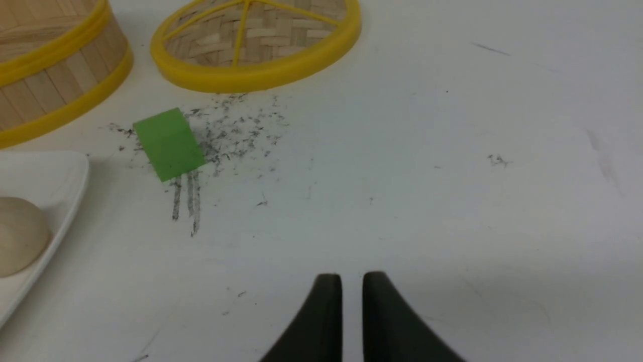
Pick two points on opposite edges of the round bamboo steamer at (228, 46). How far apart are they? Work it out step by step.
Actual size ~ 20.7 cm
Opposite edges: (150, 46), (351, 46)
Size in the image = 351 - 150 = 201 px
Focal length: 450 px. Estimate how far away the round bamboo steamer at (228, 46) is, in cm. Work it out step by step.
Depth = focal length * actual size / size in the image = 450 * 20.7 / 201 = 46.3 cm
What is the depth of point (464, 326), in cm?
22.8
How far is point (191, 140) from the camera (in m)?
0.332
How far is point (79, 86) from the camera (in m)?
0.417
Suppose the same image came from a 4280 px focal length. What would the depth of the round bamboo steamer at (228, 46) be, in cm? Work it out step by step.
Depth = focal length * actual size / size in the image = 4280 * 20.7 / 201 = 440.8 cm
